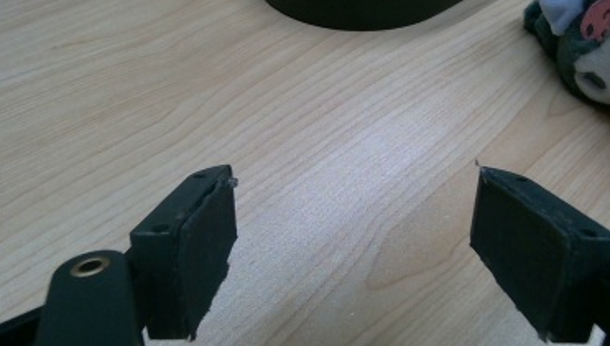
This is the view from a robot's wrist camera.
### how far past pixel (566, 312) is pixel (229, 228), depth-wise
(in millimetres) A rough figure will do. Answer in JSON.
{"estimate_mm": 30}

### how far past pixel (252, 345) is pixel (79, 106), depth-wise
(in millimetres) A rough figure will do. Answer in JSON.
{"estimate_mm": 71}

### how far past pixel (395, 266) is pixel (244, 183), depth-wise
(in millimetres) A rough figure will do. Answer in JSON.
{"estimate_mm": 25}

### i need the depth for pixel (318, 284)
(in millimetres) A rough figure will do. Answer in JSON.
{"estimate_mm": 130}

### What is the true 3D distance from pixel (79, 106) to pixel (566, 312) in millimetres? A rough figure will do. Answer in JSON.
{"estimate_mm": 218}

